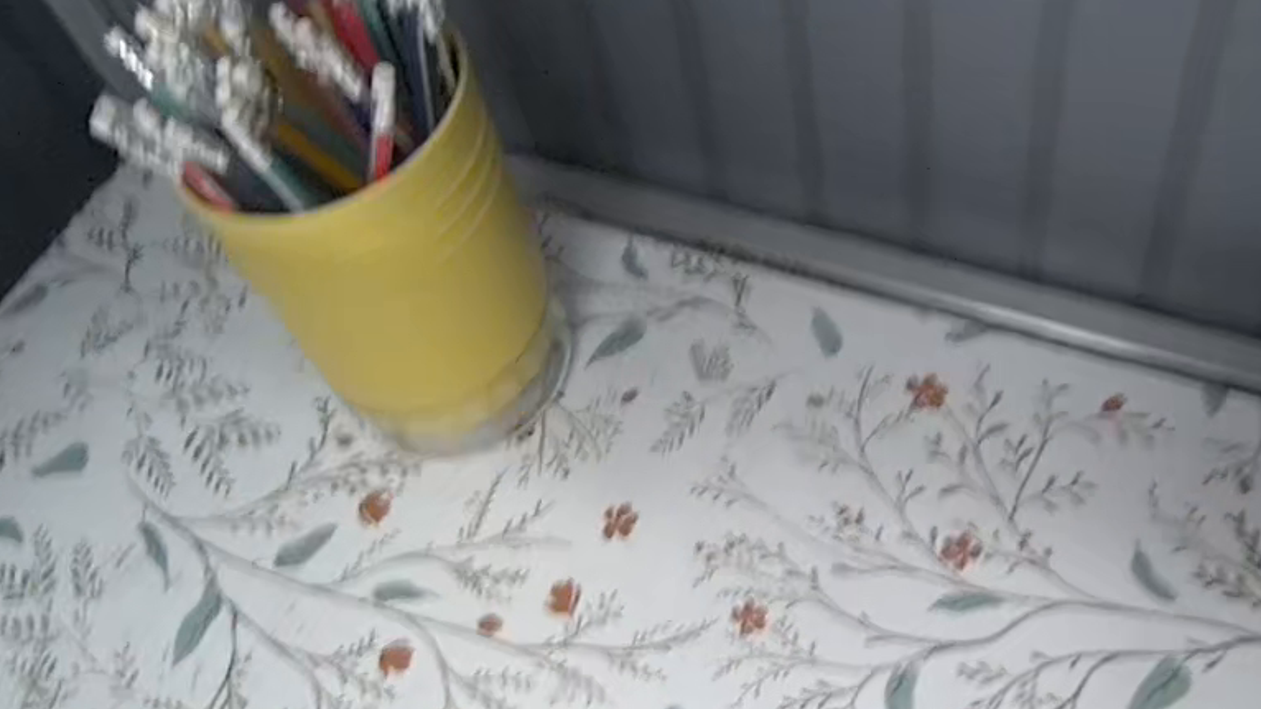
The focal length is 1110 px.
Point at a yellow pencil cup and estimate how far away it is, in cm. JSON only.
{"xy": [404, 293], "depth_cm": 41.0}
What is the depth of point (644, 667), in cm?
44.7
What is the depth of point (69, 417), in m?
0.554
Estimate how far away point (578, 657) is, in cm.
45.3
